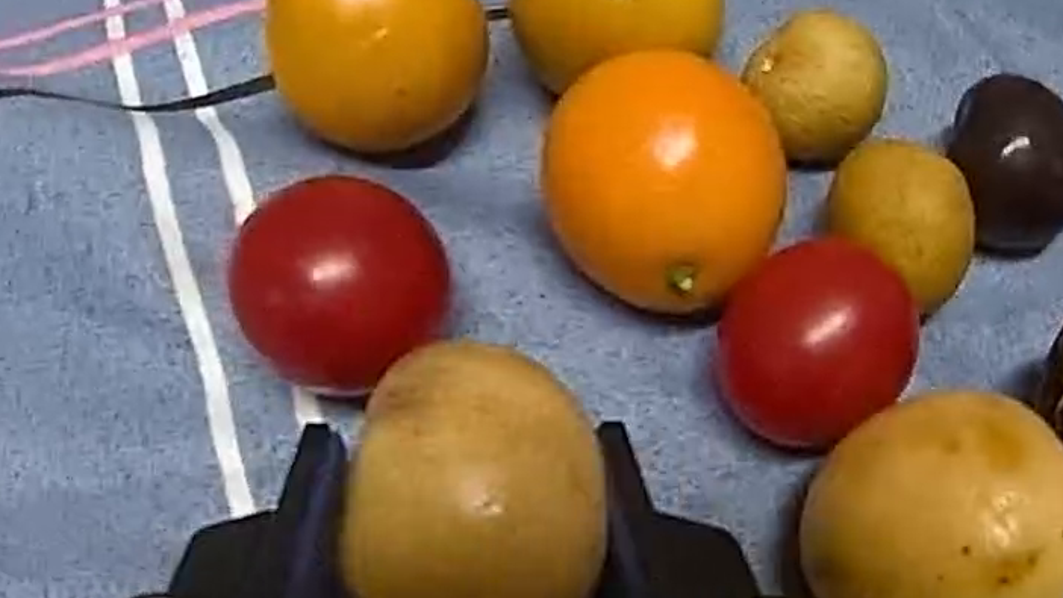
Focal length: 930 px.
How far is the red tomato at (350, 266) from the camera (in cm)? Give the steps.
Real span ≈ 2.9 cm
Opposite edges: (253, 347), (418, 211)
Span in pixels = √((418 - 253)² + (347 - 211)²) = 214 px
Distance = focal length · real span / span in pixels = 930 · 2.9 / 214 = 12.6 cm
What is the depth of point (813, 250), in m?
0.123
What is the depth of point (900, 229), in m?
0.129
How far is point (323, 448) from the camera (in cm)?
10.5
